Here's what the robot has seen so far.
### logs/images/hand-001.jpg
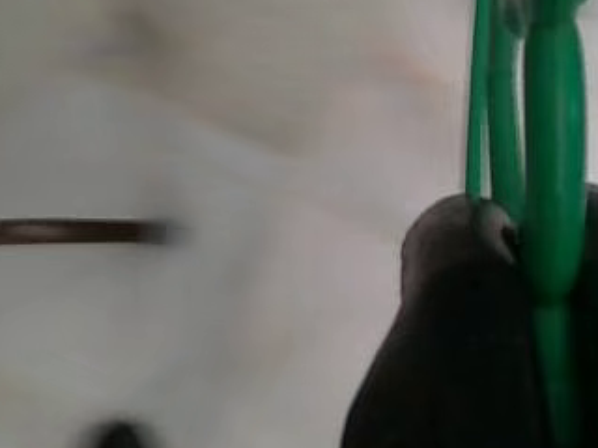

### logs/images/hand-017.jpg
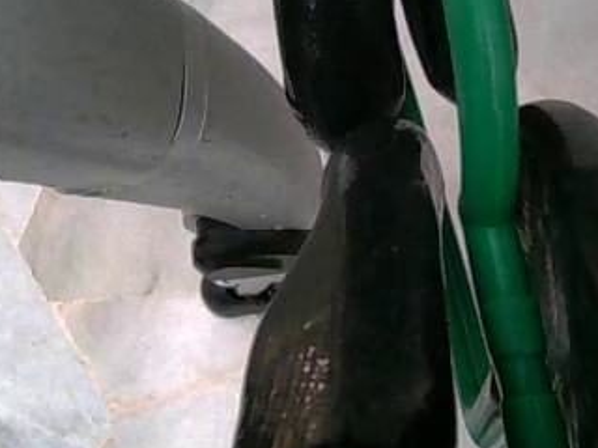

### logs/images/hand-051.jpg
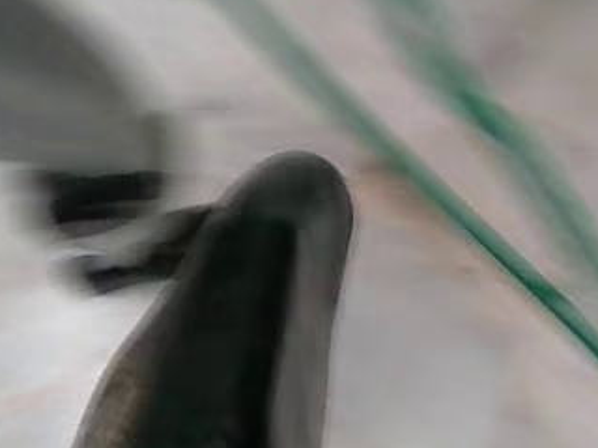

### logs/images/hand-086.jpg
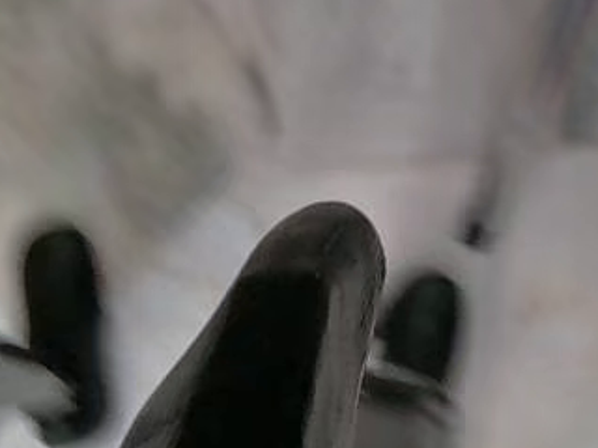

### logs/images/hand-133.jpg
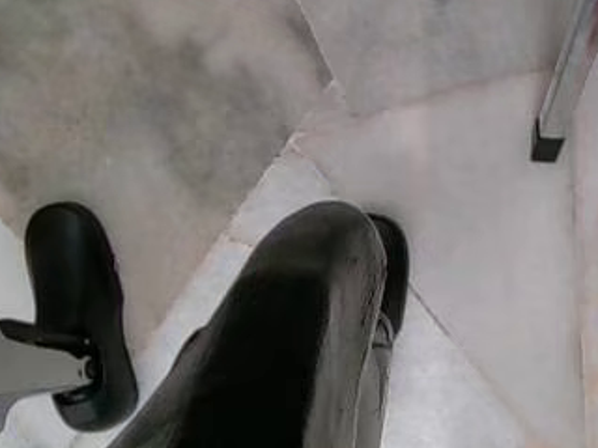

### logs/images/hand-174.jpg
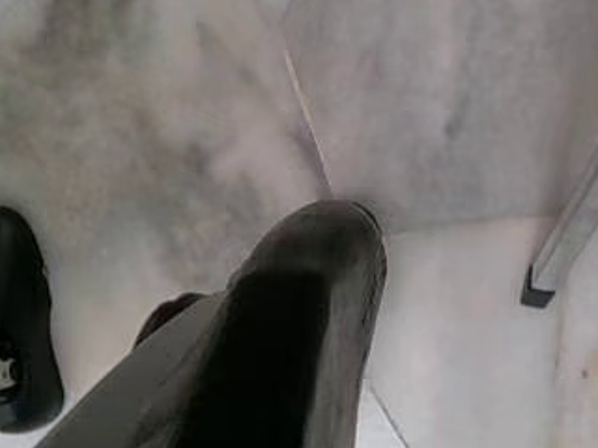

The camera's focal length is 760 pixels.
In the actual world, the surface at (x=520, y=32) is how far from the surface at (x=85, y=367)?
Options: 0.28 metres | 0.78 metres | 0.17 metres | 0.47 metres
0.47 metres

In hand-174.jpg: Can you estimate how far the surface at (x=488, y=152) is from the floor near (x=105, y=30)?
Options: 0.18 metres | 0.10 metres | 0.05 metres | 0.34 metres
0.34 metres

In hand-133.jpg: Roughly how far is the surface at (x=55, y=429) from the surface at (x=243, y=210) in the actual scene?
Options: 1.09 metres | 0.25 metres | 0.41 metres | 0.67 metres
0.25 metres

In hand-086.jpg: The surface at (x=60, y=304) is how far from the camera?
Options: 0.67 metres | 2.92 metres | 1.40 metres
0.67 metres

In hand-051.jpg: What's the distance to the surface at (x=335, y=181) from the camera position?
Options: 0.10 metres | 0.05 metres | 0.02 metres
0.10 metres

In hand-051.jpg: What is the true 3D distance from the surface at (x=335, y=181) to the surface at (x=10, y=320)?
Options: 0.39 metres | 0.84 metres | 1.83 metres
0.84 metres

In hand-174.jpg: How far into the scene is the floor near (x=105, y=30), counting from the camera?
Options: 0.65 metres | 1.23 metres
0.65 metres

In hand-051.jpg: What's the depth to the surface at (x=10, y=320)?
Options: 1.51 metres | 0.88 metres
0.88 metres

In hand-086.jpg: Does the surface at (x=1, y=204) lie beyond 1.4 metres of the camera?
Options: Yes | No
No

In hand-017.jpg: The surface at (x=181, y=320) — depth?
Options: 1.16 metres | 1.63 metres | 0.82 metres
0.82 metres

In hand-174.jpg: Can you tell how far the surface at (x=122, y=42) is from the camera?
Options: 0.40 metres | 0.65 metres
0.65 metres

